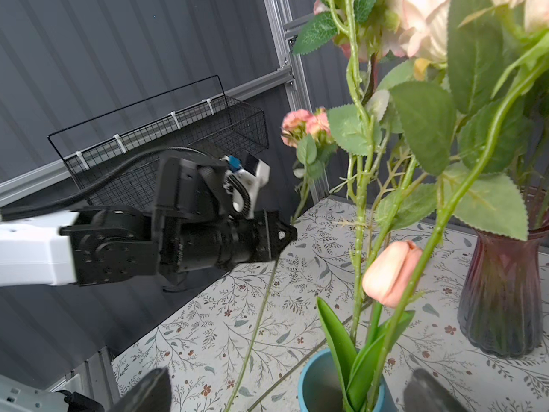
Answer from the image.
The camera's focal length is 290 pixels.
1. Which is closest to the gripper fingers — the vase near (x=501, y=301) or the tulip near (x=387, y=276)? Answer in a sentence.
It's the tulip that's closer.
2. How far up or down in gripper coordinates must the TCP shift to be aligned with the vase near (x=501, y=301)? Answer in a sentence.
The up/down offset of the vase near (x=501, y=301) from the tool axis, in the end effector's frame, is 15.7 cm down.
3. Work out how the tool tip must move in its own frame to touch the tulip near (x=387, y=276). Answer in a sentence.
Go 6.5 cm right, 3.0 cm down and 9.9 cm forward.
